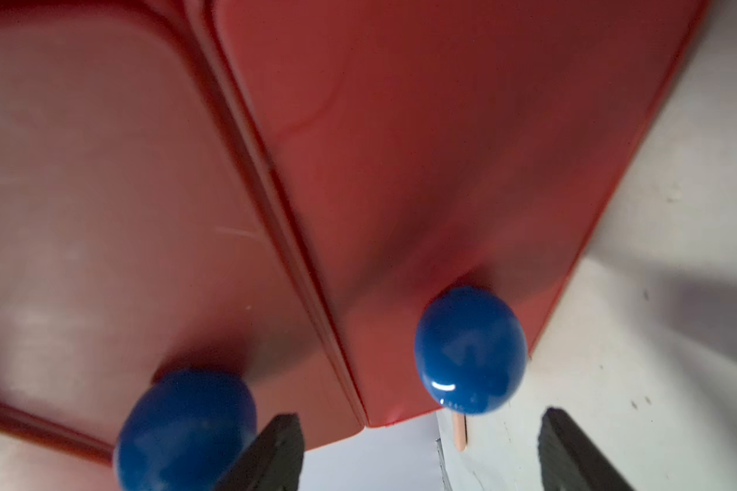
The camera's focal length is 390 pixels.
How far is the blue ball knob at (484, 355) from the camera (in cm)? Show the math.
Real size ≈ 2.9 cm
Endpoints: (416, 333), (524, 369)
Size in pixels = sqrt((524 - 416)^2 + (369 - 333)^2) = 114 px
Distance = focal length * real size / size in pixels = 390 * 2.9 / 114 = 9.9 cm
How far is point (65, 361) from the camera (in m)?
0.082
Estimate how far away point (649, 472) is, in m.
0.106
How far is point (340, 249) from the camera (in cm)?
7.9
